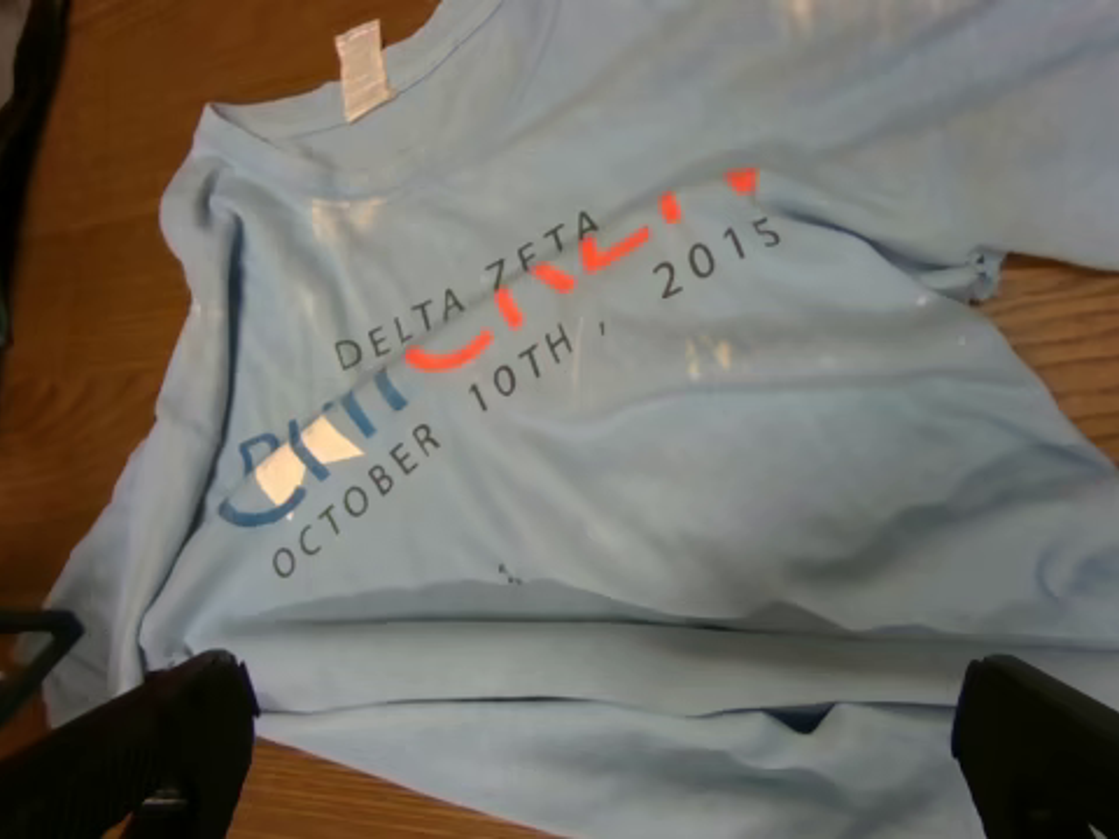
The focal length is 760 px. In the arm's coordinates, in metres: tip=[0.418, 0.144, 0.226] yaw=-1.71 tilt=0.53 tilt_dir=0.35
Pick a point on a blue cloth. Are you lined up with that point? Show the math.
Blue cloth: at (733, 502)
Going straight down, the gripper lands at: (756, 519)
Error right in the image ≈ -0.010 m
Error up in the image ≈ 0.007 m
Image right, in the arm's axes = (cos(yaw), sin(yaw)) = (cos(-1.71), sin(-1.71)) = (-0.139, -0.990)
Image up, in the arm's axes = (-sin(yaw), cos(yaw)) = (0.990, -0.139)
Move = error right * image right + error up * image up = -0.010 * (-0.139, -0.990) + 0.007 * (0.990, -0.139) = (0.008, 0.009) m
Target = tip + move = (0.418, 0.144) + (0.008, 0.009) = (0.426, 0.153) m
Distance to move = sqrt(0.008^2 + 0.009^2) = 0.012 m
Lined up (within 0.02 m)? 0.012 < 0.02, so yes
